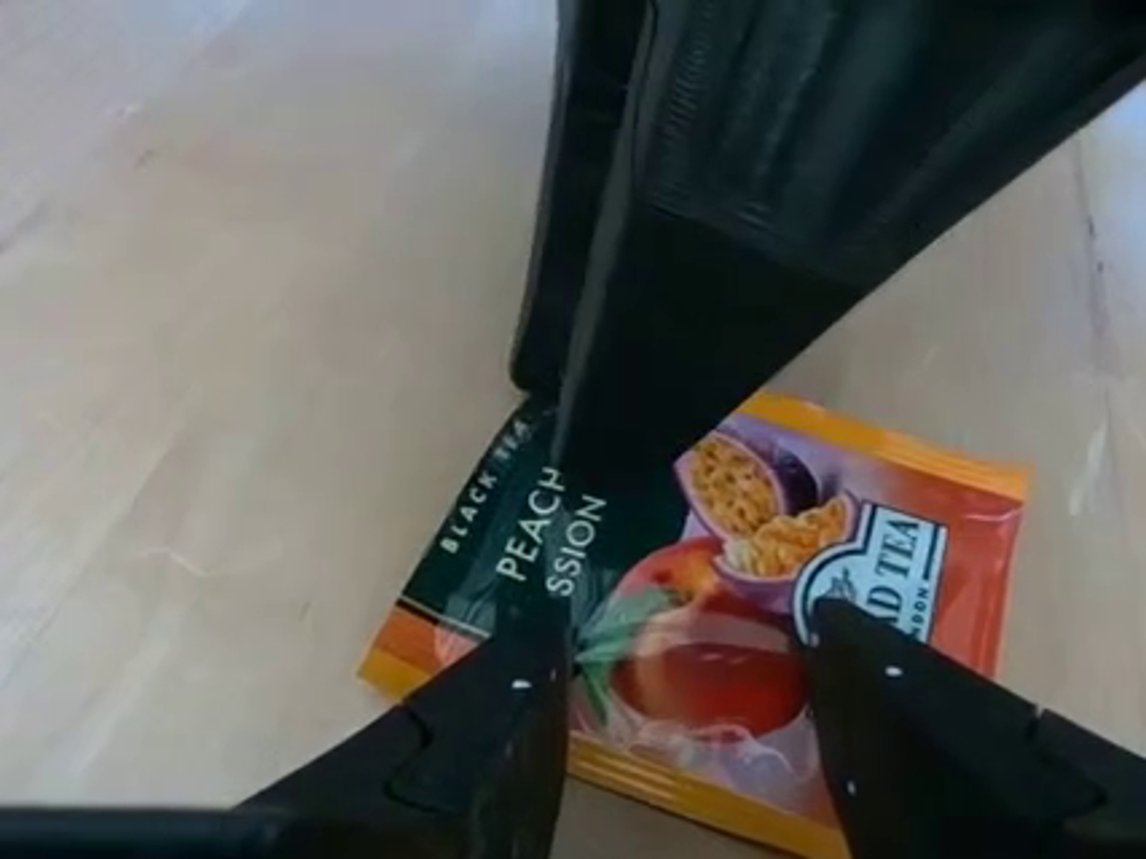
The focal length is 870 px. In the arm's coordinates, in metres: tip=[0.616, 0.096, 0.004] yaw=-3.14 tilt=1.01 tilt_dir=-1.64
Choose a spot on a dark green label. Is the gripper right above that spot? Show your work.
Dark green label: at (479, 548)
Going straight down, the gripper lands at: (694, 643)
Gap right in the image: about -0.028 m
Gap up in the image: about 0.010 m
Image right, in the arm's axes = (cos(yaw), sin(yaw)) = (cos(-3.14), sin(-3.14)) = (-1.000, -0.002)
Image up, in the arm's axes = (-sin(yaw), cos(yaw)) = (0.002, -1.000)
Move = gap right * image right + gap up * image up = -0.028 * (-1.000, -0.002) + 0.010 * (0.002, -1.000) = (0.028, -0.010) m
Goal = tip + move = (0.616, 0.096) + (0.028, -0.010) = (0.644, 0.086) m
Length of the move = sqrt(0.028^2 + (-0.010)^2) = 0.030 m
Lined up (within 0.02 m)? 0.030 >= 0.02, so no
